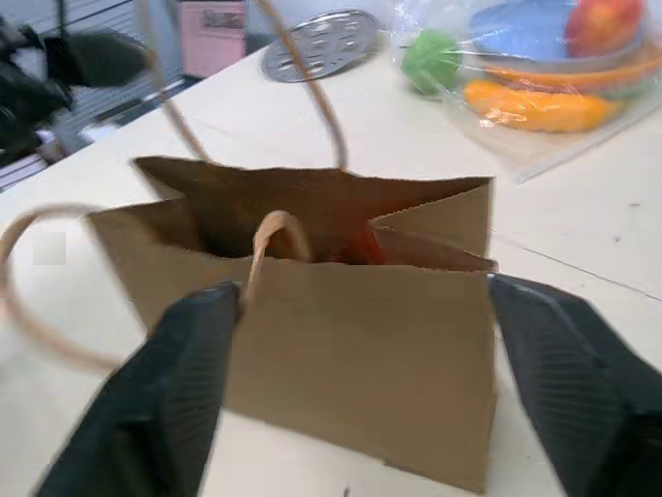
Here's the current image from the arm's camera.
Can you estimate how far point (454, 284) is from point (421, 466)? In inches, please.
~5.8 in

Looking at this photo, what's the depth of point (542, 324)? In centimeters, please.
Estimated at 7.8 cm.

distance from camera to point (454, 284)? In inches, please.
Estimated at 4.7 in.

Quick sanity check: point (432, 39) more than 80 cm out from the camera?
no

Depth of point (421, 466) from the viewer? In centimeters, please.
22.0 cm.

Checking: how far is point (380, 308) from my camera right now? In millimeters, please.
Point (380, 308) sits about 142 mm away.

